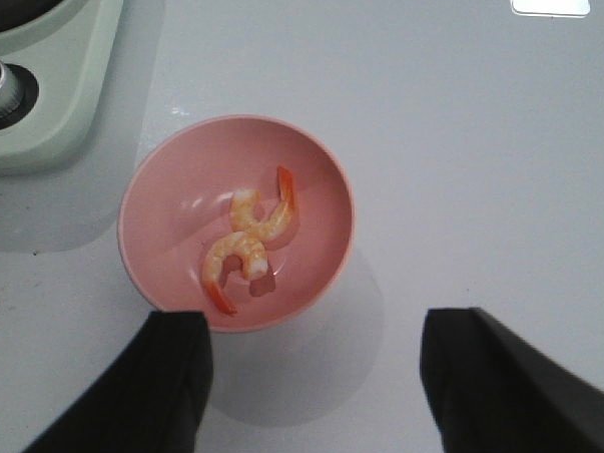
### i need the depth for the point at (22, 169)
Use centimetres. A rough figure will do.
about 32 cm

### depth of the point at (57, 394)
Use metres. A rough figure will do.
about 0.30 m

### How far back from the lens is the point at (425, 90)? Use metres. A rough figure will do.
about 0.39 m

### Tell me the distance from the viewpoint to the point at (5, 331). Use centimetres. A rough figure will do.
about 32 cm

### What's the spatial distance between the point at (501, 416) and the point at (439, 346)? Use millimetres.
about 19 mm

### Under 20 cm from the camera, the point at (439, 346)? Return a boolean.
true

